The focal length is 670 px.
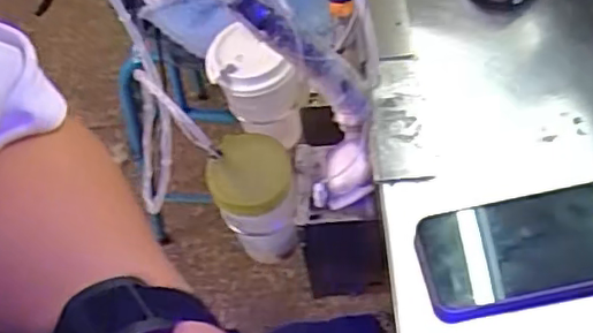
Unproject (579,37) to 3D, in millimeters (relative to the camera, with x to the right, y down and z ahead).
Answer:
(263, -120, 607)

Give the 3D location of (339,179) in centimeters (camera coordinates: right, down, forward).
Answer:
(3.8, 1.1, 58.6)

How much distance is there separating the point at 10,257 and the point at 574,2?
0.55 meters

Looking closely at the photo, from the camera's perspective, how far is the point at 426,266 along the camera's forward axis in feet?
1.59

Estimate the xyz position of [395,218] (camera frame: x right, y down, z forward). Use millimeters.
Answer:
(82, 43, 549)

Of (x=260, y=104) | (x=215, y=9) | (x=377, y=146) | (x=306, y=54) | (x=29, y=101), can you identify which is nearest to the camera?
(x=29, y=101)

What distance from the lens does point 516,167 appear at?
1.749ft

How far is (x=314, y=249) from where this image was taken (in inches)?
25.01

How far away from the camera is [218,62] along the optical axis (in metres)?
0.67

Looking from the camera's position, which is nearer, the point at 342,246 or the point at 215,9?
the point at 342,246

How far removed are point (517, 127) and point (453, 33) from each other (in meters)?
0.13

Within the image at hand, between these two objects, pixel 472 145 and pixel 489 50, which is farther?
pixel 489 50

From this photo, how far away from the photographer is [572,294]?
1.512 ft

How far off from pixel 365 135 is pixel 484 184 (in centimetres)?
11.2

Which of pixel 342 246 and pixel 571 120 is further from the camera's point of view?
pixel 342 246

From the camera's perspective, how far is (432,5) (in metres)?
0.67

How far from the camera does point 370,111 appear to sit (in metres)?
0.58

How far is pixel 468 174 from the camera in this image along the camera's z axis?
53.5 cm

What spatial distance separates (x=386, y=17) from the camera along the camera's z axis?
26.56 inches

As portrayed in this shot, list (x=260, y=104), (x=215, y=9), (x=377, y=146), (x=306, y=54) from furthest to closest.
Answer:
(x=215, y=9) → (x=260, y=104) → (x=377, y=146) → (x=306, y=54)

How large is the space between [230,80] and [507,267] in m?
0.33

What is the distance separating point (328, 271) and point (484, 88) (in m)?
0.24

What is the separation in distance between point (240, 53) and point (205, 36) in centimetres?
22.6
